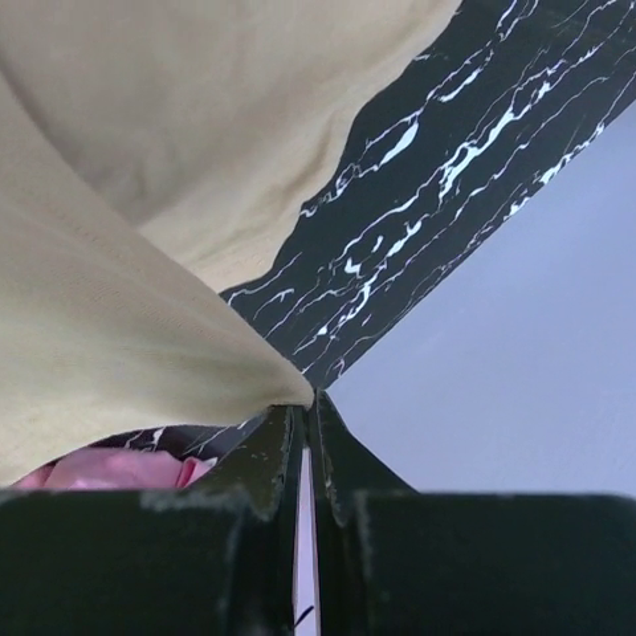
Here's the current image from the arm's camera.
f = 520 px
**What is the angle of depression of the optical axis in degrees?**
32°

